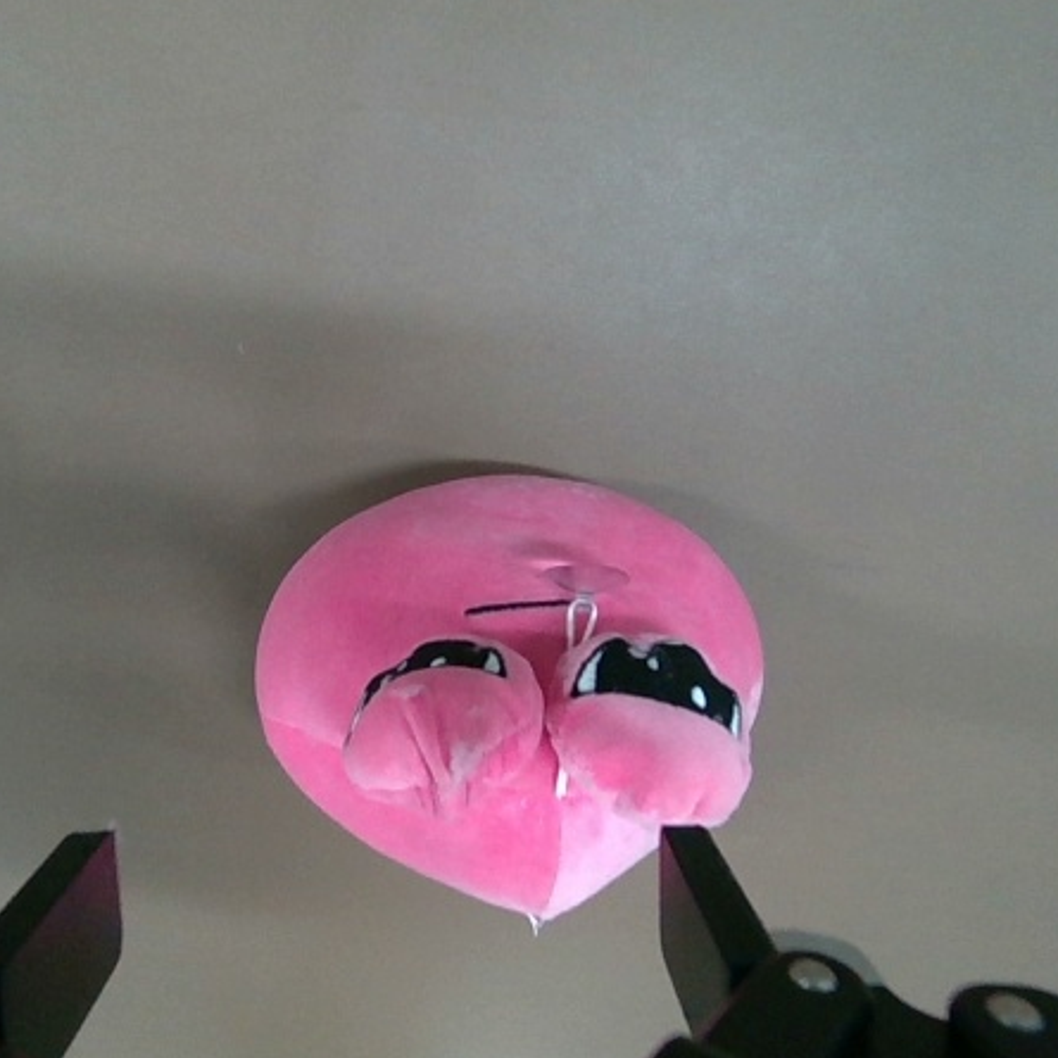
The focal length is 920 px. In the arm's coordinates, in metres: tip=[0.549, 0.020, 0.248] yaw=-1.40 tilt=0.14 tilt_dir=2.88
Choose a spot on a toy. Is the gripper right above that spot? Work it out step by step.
Toy: at (505, 674)
Where the gripper would land: (423, 669)
Gap right in the image ≈ 0.021 m
Gap up in the image ≈ -0.002 m
Image right, in the arm's axes = (cos(yaw), sin(yaw)) = (cos(-1.40), sin(-1.40)) = (0.170, -0.985)
Image up, in the arm's axes = (-sin(yaw), cos(yaw)) = (0.985, 0.170)
Move = gap right * image right + gap up * image up = 0.021 * (0.170, -0.985) + (-0.002) * (0.985, 0.170) = (0.002, -0.021) m
Target = tip + move = (0.549, 0.020) + (0.002, -0.021) = (0.551, -0.001) m
Distance to move = sqrt(0.002^2 + (-0.021)^2) = 0.021 m
Lined up (within 0.02 m)? 0.021 >= 0.02, so no
